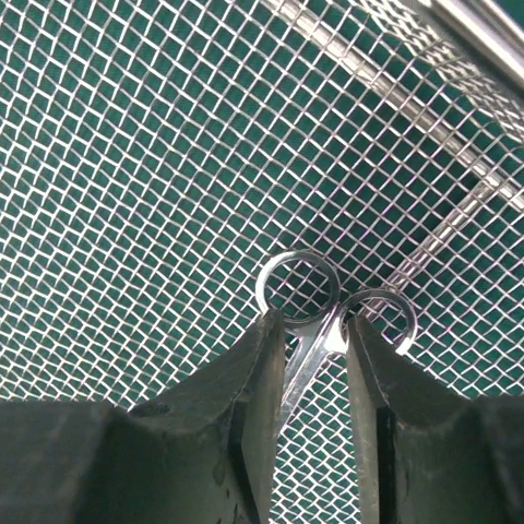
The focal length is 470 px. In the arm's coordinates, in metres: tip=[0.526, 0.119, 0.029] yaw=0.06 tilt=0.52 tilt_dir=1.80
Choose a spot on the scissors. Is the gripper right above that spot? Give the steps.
Scissors: pixel (317, 330)
Spot straight below the gripper: (314, 319)
Offset right in the picture ≈ 0.001 m
Offset up in the picture ≈ -0.003 m
Picture right, in the arm's axes = (cos(yaw), sin(yaw)) = (cos(0.06), sin(0.06)) = (0.998, 0.060)
Picture up, in the arm's axes = (-sin(yaw), cos(yaw)) = (-0.060, 0.998)
Move = offset right * picture right + offset up * picture up = 0.001 * (0.998, 0.060) + (-0.003) * (-0.060, 0.998) = (0.001, -0.003) m
Goal = tip + move = (0.526, 0.119) + (0.001, -0.003) = (0.527, 0.116) m
Distance to move = sqrt(0.001^2 + (-0.003)^2) = 0.003 m
Lined up (within 0.02 m)? 0.003 < 0.02, so yes
